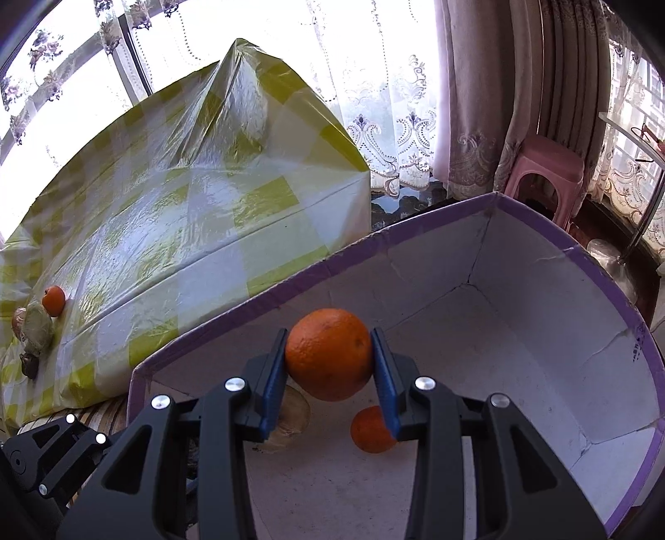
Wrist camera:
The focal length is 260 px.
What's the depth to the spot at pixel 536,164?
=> It's roughly 62.5cm from the lens.
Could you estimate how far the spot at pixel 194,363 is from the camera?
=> Roughly 14.9cm from the viewpoint.
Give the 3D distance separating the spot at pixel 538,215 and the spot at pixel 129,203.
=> Roughly 53.4cm in a straight line.
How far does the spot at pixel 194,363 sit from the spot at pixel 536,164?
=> It comes to 104.5cm.
